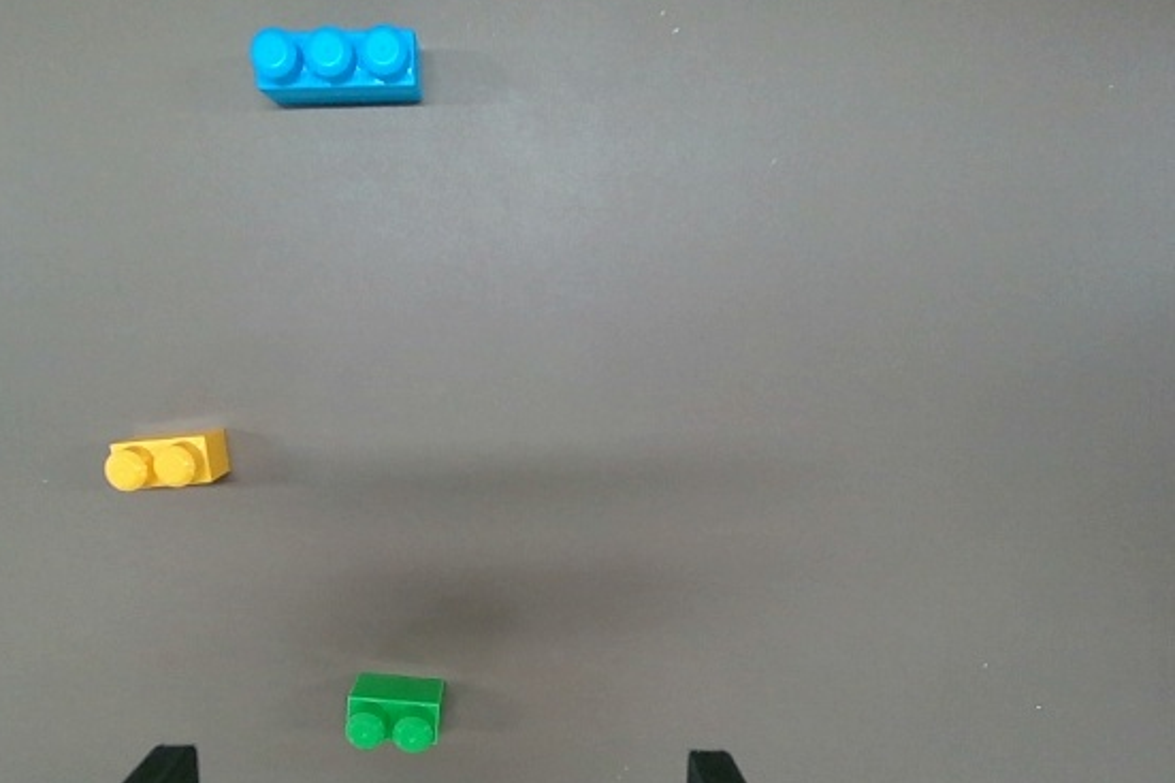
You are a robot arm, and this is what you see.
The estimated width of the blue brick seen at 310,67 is 4.5 centimetres.
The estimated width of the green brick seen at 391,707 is 6.2 centimetres.
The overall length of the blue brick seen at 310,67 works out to 9.5 centimetres.
